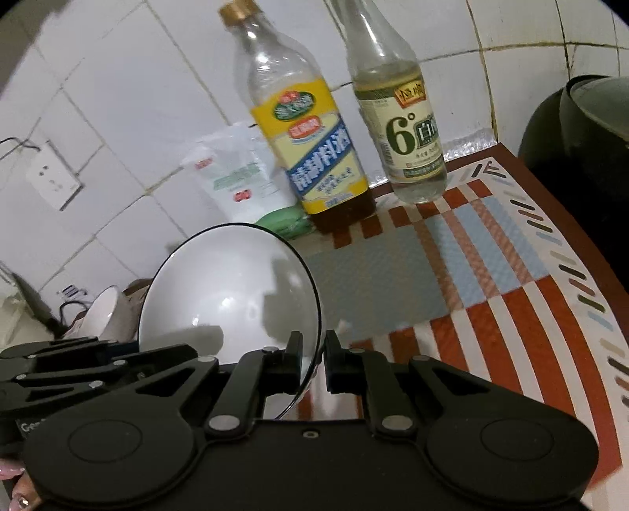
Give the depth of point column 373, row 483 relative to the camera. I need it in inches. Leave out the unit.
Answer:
1.6
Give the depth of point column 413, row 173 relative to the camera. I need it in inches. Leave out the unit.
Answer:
10.5
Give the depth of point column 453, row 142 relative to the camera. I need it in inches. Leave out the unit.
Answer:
12.1
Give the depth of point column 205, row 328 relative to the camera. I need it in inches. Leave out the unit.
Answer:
7.2
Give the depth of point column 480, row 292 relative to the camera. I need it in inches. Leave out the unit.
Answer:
8.1
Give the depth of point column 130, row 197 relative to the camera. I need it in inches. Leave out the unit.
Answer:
13.5
